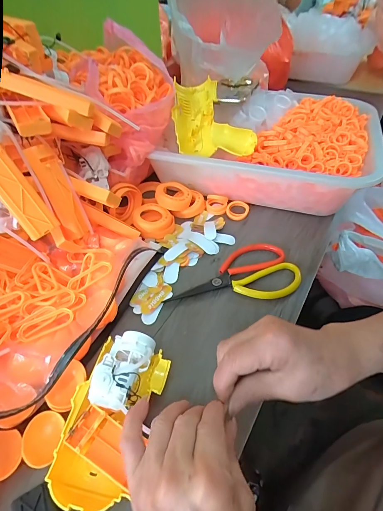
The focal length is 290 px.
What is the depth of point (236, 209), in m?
0.468
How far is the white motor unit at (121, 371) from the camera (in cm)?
28.2
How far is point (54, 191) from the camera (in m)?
0.332
